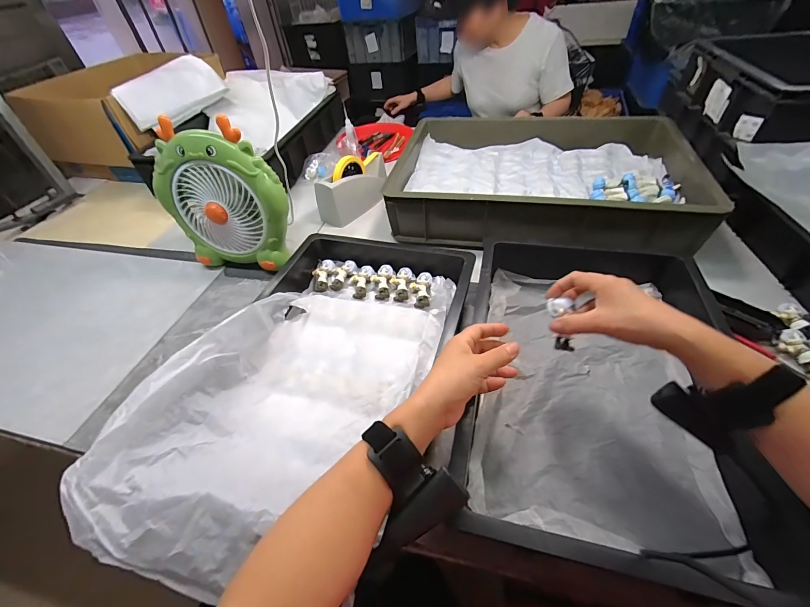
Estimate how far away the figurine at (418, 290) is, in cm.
58.8
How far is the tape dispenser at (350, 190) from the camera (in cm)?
81.5
